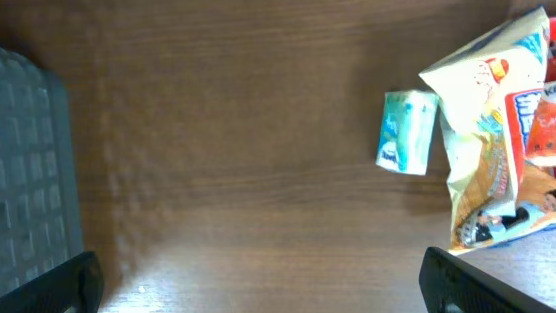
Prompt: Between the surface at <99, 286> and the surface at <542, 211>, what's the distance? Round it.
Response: Around 0.33 meters

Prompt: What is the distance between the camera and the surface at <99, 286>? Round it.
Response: Around 0.09 meters

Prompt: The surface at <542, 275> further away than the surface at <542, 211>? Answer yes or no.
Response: Yes

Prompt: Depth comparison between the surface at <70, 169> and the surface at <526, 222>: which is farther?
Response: The surface at <70, 169>

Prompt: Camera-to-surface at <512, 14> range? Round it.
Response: Around 0.32 meters

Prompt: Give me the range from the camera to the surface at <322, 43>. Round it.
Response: Around 0.34 meters

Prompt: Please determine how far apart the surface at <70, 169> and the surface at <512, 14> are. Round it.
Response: Around 0.51 meters

